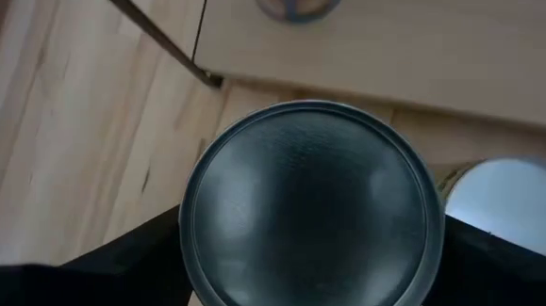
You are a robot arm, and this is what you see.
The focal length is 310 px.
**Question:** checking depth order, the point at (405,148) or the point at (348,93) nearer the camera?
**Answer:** the point at (405,148)

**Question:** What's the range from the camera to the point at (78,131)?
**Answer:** 10 inches

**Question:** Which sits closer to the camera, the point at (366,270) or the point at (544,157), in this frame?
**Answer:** the point at (366,270)

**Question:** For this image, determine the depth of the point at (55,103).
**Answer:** 11 inches

